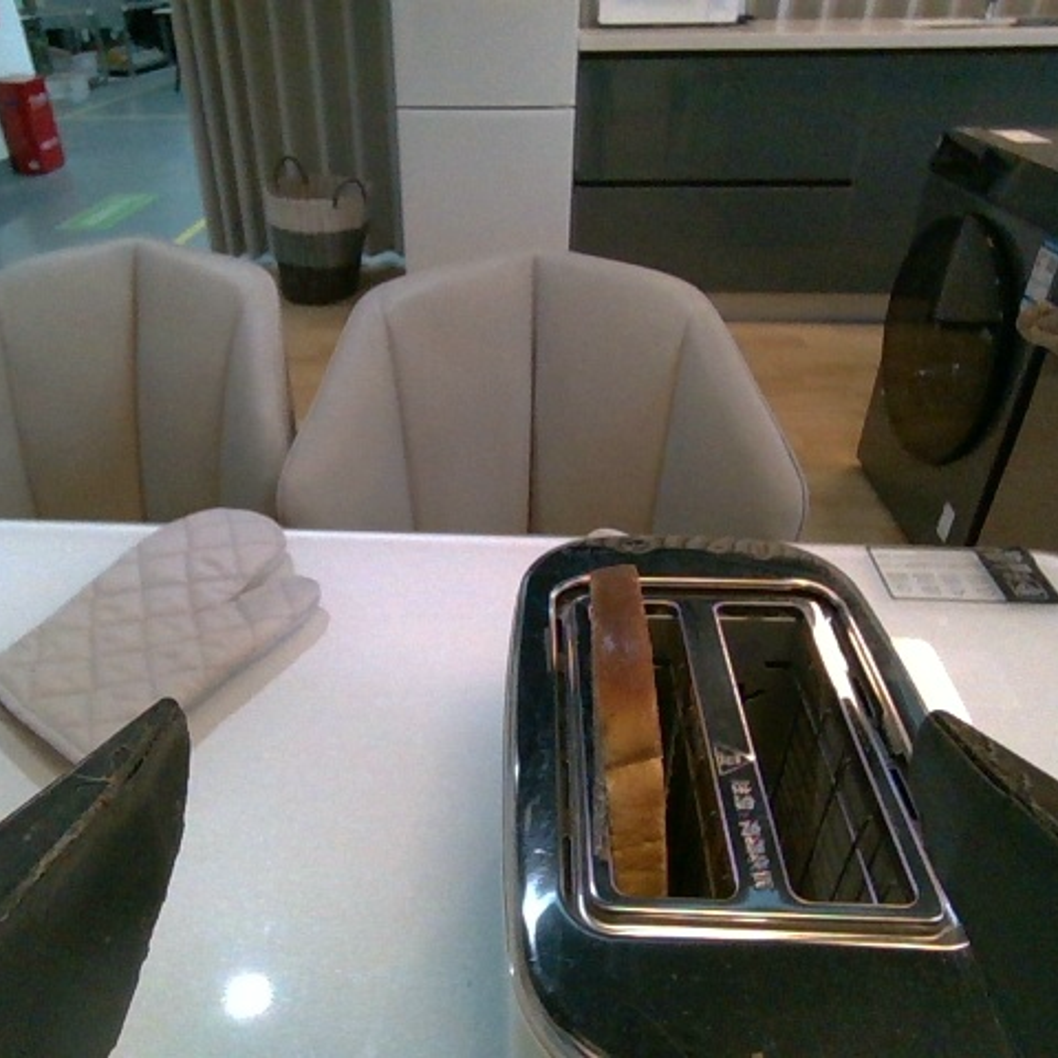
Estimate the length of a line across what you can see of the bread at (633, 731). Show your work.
Real size ≈ 2.0 cm
Opposite edges: (598, 734), (660, 729)
Apparent size = √((660 − 598)² + (734 − 729)²) = 62 px
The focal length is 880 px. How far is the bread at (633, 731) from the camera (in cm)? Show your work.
Distance = focal length × real size ÷ apparent size = 880 × 2.0 ÷ 62 = 28.4 cm
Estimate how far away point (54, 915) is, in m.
0.07
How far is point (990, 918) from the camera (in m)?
0.09
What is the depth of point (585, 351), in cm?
87.7
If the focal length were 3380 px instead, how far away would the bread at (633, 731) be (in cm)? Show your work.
Distance = focal length × real size ÷ apparent size = 3380 × 2.0 ÷ 62 = 109.0 cm
